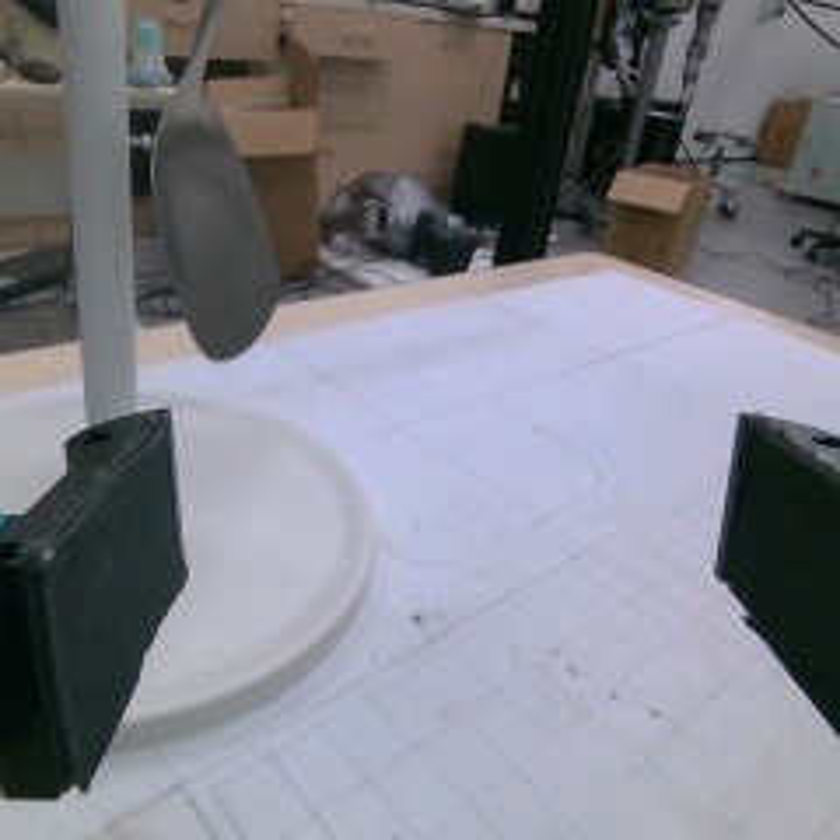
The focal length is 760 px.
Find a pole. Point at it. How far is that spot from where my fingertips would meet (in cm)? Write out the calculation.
Where the fingertips would meet: at (443, 470), depth ≈ 11.4 cm
Pole: at (99, 211), depth ≈ 24.4 cm
Ahead = object depth − fingertip depth = 24.4 − 11.4 = 13.0 cm
Right of the fingertips ≈ -9.9 cm
Down from the fingertips ≈ -7.5 cm
Straight-line distance = √(ahead² + right² + down²) = √(13.0² + (-9.9)² + (-7.5)²) = 18.0 cm
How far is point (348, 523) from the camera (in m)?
0.32
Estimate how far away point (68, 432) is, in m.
0.36
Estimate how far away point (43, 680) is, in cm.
6.6
